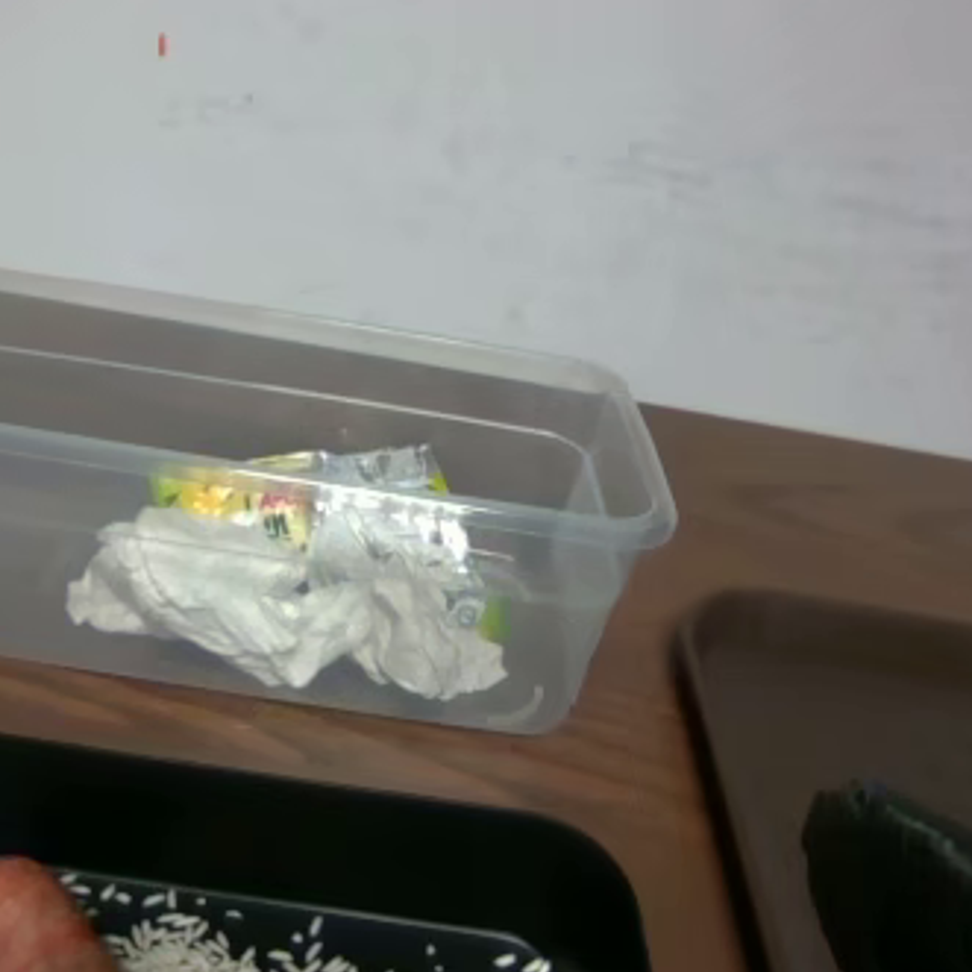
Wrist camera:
How far should the hand move laterally to line up with the shallow black rectangular tray seen at 447,888? Answer in centimeters. Format: JSON Count right as positive. Answer: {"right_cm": 2.7}
Along the approach axis only, how far from the fingertips to the shallow black rectangular tray seen at 447,888? Answer in centimeters. Format: JSON Answer: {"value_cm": 12.0}
Do the fingers need to come up or go down in the wrist cam's view to aim at the shallow black rectangular tray seen at 447,888? Format: JSON Answer: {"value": "down"}
How far should the hand move laterally to line up with the carrot seen at 42,964? Answer in centimeters. Format: JSON Use signs: + is right. Answer: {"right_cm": -7.1}
How deep is the carrot seen at 42,964 relative to the fingertips, in the gripper's pointing direction? Answer in centimeters. Format: JSON Answer: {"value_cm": 7.8}
